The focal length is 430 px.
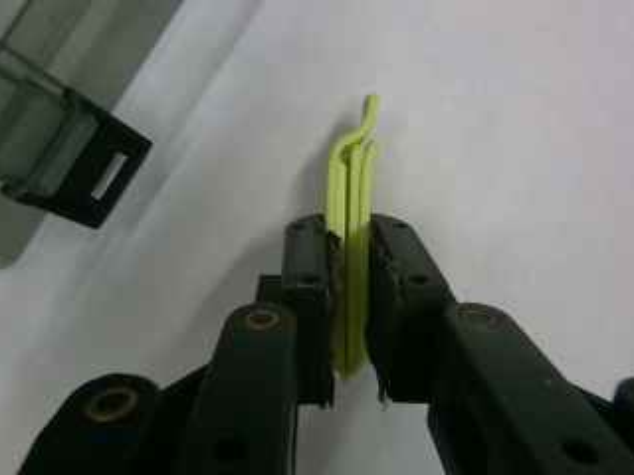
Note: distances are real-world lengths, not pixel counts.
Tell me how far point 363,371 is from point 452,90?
80 millimetres

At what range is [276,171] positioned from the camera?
0.381 feet

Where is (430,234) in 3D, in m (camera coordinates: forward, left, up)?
(0.116, -0.030, 0.001)

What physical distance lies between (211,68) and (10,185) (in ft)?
0.190

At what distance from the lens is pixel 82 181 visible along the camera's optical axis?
0.099 meters

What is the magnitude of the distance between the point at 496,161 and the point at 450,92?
2.3 cm

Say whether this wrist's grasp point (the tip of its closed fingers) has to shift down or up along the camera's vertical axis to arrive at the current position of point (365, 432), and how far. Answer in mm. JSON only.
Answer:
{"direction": "down", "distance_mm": 44}

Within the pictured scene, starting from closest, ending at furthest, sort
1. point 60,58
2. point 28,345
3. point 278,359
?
point 278,359, point 60,58, point 28,345

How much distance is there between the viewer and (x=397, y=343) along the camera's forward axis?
0.245 feet

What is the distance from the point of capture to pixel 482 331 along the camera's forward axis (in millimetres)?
67

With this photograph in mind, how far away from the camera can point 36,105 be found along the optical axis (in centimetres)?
8.4

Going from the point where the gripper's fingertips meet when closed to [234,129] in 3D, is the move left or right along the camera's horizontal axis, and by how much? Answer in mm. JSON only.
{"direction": "left", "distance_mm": 29}

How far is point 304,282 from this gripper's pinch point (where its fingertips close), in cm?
4.0

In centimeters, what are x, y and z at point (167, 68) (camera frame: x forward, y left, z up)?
(11.7, 4.1, 4.6)

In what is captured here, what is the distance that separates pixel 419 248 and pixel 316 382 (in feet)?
0.106

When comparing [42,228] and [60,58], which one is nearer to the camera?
[60,58]

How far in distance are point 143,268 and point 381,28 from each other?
9.2cm

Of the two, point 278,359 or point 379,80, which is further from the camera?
point 379,80

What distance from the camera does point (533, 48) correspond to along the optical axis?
0.118 metres

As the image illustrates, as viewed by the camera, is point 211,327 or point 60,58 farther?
point 211,327

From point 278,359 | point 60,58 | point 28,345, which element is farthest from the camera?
point 28,345

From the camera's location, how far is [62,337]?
114 mm

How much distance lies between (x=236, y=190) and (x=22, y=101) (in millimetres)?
51

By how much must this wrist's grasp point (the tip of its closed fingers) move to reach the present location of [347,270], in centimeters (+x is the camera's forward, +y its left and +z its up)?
(-2.3, 0.0, 0.1)

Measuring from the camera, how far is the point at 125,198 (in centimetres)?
11.5

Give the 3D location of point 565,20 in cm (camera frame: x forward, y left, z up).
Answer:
(11.9, -6.8, 5.9)

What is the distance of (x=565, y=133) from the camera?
11.8cm
